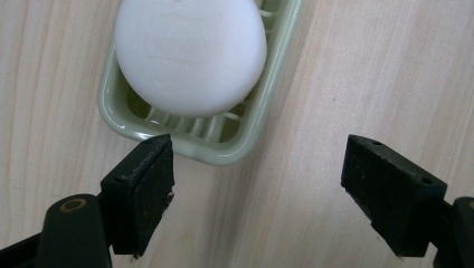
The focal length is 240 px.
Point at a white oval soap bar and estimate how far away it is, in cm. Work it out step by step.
Pixel: (191, 42)
Opposite edges: (117, 58), (265, 58)
Size in pixels = 265 − 117 = 148 px
Physical size ≈ 6.2 cm
Depth = focal length × physical size / size in pixels = 240 × 6.2 / 148 = 10.1 cm
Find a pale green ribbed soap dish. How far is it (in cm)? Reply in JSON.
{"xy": [226, 128], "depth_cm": 14.8}
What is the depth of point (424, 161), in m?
0.15
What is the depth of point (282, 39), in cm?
11.7
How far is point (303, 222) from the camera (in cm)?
16.1
